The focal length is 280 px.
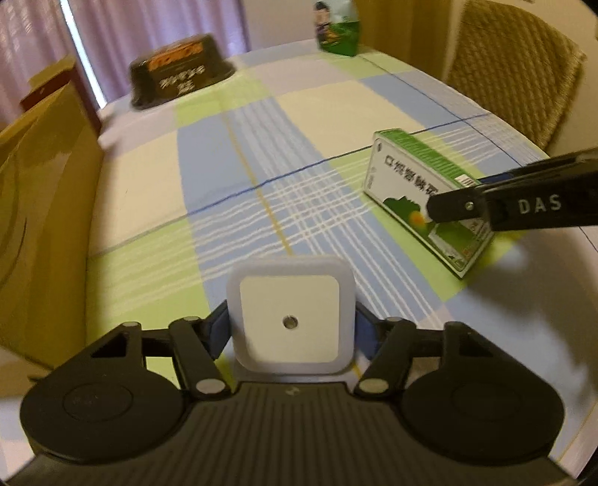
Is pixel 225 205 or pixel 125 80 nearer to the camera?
pixel 225 205

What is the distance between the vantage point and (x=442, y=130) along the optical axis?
295 millimetres

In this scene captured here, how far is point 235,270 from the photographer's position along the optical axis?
12.8 cm

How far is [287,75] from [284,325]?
43.5 cm

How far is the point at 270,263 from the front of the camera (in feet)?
0.41

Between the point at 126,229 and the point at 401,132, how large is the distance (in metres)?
0.27

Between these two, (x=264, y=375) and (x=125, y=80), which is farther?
(x=125, y=80)

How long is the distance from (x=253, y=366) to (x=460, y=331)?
0.10m

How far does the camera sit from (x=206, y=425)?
0.05m

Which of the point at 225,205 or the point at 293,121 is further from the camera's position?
the point at 293,121

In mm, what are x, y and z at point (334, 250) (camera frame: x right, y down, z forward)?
(32, 9, 207)

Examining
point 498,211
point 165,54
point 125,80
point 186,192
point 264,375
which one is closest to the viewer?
point 498,211

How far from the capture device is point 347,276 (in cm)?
12.4

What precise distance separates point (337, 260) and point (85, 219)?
10.66 inches

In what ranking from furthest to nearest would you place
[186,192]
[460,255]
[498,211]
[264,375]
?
[186,192] → [460,255] → [264,375] → [498,211]

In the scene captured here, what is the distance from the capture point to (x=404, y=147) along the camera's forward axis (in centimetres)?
18.2

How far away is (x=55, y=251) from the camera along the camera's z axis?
170 millimetres

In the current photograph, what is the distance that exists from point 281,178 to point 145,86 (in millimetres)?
343

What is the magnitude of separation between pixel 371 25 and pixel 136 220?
30.56 inches

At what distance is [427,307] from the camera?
0.17 m

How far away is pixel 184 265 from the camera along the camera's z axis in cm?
21.1

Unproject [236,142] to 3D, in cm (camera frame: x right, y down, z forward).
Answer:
(-6.5, -11.1, 30.5)

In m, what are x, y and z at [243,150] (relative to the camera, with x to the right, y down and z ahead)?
(-0.054, -0.097, 0.294)
